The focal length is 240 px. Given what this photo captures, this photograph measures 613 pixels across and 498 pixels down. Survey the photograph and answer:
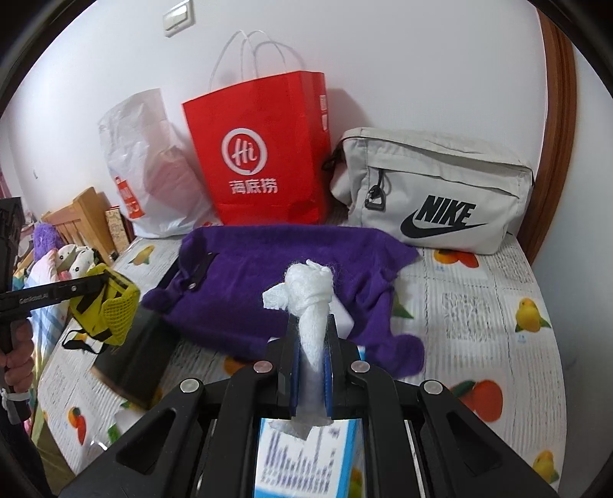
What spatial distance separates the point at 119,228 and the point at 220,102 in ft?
2.462

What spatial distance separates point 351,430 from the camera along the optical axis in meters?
0.141

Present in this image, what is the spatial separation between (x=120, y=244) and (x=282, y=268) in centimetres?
84.1

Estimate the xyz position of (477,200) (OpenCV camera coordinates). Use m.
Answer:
(0.247, -0.090, 0.281)

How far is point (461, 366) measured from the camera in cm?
20.9

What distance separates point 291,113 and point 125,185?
0.349 meters

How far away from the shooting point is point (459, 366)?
21.0 cm

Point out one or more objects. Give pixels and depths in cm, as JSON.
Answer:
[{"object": "purple cloth", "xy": [276, 264], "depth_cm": 36.5}, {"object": "grey pouch", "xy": [440, 191], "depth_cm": 29.3}]

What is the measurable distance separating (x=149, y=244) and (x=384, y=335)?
531mm

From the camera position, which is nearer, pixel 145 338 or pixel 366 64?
pixel 145 338

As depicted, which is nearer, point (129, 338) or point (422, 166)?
point (129, 338)

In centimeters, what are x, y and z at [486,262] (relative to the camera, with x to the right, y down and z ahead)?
(29.6, 0.4, 32.0)

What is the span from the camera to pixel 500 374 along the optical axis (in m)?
0.187

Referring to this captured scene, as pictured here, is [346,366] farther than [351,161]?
No

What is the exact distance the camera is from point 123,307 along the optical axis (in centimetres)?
15.6

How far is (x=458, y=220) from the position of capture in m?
0.302

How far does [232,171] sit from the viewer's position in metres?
0.379

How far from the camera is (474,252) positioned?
0.333m
